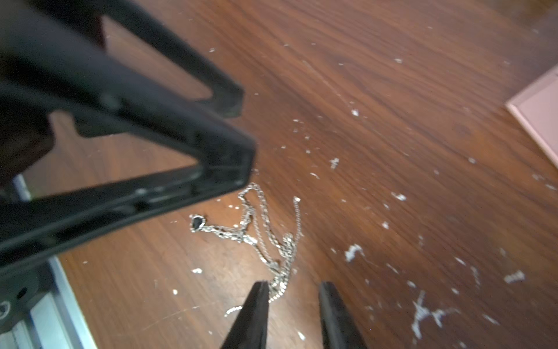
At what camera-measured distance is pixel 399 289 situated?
5.61 inches

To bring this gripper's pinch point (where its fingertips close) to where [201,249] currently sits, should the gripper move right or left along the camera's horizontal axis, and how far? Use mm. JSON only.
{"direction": "left", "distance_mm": 72}

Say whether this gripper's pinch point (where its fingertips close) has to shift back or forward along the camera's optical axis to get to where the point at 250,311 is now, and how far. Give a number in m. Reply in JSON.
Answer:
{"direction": "back", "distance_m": 0.020}

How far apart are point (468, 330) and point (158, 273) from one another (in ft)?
0.776

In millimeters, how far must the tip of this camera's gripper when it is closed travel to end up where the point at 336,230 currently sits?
78

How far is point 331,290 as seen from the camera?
8.3 centimetres

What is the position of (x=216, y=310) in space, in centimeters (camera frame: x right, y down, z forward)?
(-5.4, 10.0, 15.4)

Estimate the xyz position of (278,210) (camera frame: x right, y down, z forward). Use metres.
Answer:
(-0.005, 0.028, 0.170)

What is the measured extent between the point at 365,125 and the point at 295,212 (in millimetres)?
100

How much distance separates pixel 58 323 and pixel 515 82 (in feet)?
1.475

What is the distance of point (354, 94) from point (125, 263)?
0.261 meters

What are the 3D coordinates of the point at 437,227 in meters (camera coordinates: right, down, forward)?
(0.119, 0.037, 0.151)

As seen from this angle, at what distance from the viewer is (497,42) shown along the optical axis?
0.191 meters

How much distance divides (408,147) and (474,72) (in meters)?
0.099

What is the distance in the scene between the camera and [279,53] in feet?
0.730

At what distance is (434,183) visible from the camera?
160mm

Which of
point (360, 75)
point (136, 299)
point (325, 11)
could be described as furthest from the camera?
point (325, 11)

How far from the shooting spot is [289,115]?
19.7 centimetres

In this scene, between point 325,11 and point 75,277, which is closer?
point 75,277

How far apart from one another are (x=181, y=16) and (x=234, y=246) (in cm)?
29.1

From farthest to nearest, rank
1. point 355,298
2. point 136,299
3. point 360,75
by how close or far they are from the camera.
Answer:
1. point 360,75
2. point 136,299
3. point 355,298

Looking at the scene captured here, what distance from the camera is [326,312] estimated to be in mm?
80

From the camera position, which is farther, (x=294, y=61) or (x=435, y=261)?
(x=294, y=61)

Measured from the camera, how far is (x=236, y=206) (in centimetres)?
17.6

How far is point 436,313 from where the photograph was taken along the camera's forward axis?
136 millimetres

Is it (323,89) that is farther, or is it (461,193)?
(323,89)

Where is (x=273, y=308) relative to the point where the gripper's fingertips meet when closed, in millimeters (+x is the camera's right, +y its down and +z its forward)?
(-8, 44, 54)
